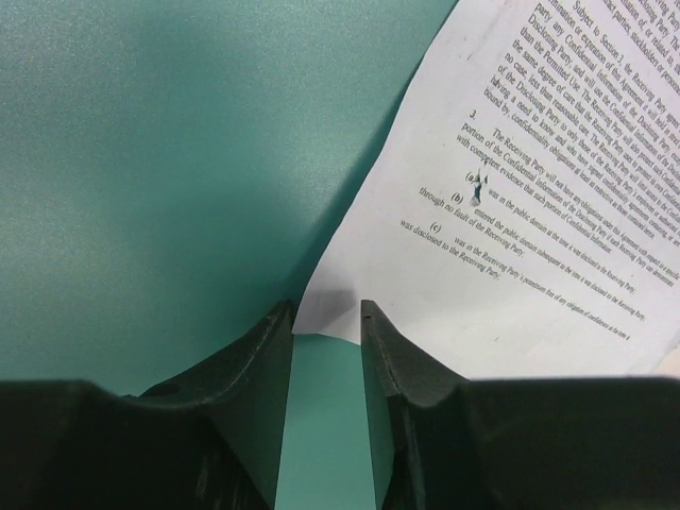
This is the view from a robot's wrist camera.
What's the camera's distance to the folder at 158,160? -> about 4.6 inches
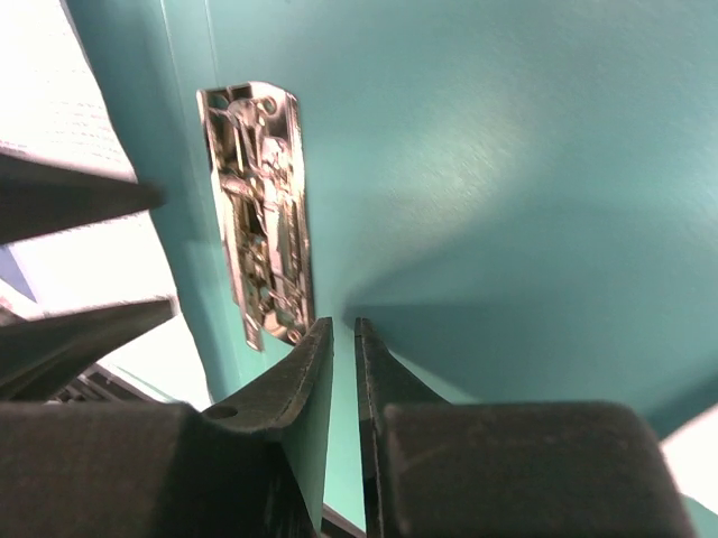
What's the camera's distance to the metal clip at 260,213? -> about 5.9 inches
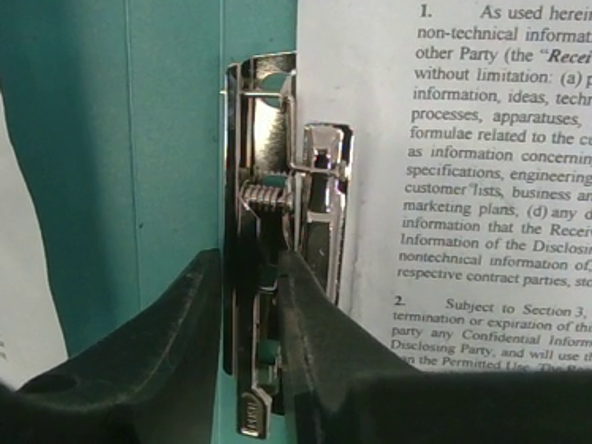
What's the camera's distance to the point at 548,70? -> about 5.1 inches
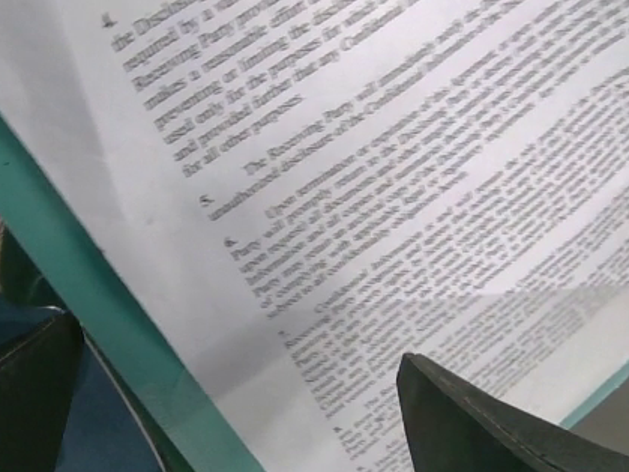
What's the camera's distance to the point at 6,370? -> about 4.3 inches
